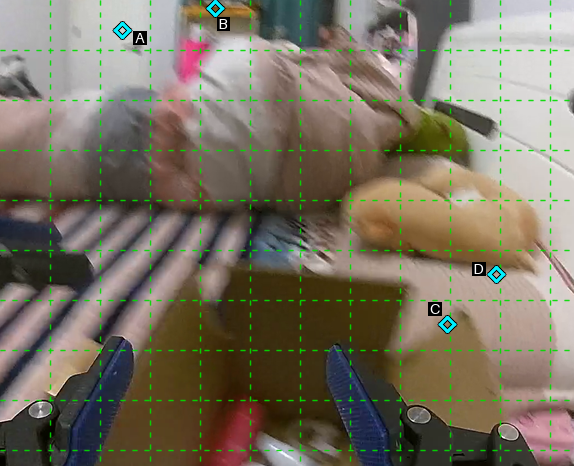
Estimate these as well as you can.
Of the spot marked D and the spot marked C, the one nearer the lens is the spot marked C.
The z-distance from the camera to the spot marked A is 2567 millimetres.
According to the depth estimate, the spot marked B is 2269 millimetres from the camera.
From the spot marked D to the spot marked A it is 3467 millimetres.
